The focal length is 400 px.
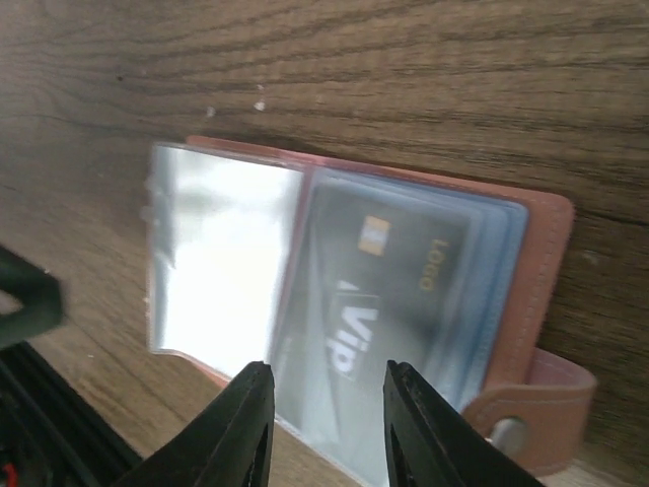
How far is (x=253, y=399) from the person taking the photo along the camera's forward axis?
0.076m

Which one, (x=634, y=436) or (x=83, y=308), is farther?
(x=83, y=308)

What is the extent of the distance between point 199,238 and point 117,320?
0.413ft

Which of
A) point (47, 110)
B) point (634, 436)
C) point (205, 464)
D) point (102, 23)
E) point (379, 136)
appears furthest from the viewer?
point (47, 110)

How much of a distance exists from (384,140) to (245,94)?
7.4 cm

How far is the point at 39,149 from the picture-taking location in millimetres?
313

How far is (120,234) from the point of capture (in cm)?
23.8

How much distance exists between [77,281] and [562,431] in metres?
0.291

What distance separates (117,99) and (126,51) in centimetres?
2.9

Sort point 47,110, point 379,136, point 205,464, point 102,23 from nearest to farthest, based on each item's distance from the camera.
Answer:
point 205,464 → point 379,136 → point 102,23 → point 47,110

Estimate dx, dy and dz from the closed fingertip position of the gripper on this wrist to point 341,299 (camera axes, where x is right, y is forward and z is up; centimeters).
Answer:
(0.5, 3.4, 1.6)

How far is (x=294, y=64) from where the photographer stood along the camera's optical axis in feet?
0.518

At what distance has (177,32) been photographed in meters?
0.204

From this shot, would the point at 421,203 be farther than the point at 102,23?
No

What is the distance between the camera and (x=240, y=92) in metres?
0.176

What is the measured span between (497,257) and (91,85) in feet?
0.903

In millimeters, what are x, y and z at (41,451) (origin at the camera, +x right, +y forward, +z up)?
(-204, 284, -151)

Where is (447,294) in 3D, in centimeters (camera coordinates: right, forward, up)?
(3.5, 11.1, -1.4)

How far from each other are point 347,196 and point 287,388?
72mm

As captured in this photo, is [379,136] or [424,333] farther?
[379,136]

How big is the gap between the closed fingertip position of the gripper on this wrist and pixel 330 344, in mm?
37

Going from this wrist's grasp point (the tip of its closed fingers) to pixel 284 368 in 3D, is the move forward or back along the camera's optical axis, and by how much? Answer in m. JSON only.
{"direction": "forward", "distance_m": 0.049}

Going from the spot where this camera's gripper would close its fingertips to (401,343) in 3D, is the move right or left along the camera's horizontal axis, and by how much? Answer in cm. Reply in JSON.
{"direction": "right", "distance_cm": 2.2}

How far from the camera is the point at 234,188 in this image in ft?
0.486

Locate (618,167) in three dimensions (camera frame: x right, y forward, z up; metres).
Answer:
(0.073, 0.097, 0.019)

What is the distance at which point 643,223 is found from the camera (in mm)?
94

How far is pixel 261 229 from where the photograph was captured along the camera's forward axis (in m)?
0.151
